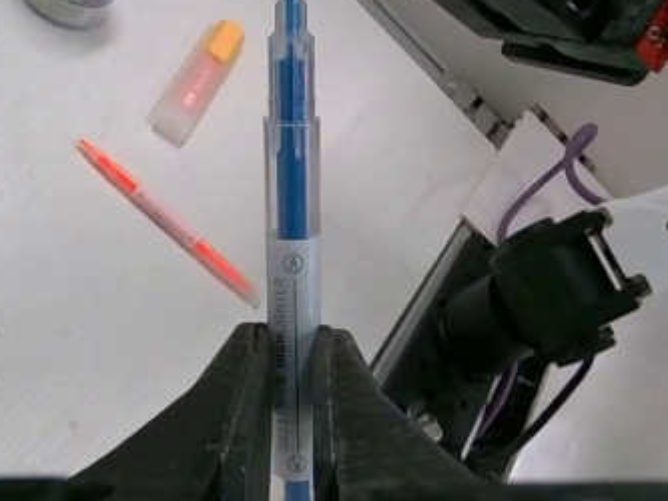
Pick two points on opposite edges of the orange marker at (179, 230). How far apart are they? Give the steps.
Real size ≈ 14.5 cm
Edges: (79, 141), (257, 300)
Size in the image = sqrt((257 - 79)^2 + (300 - 141)^2) = 239 px
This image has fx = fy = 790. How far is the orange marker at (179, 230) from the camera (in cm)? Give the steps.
Distance = focal length * real size / size in the image = 790 * 14.5 / 239 = 47.9 cm
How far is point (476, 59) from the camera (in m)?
0.763
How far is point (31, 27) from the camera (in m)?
0.488
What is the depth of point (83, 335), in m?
0.421
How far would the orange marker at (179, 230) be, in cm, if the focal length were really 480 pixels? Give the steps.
Distance = focal length * real size / size in the image = 480 * 14.5 / 239 = 29.1 cm
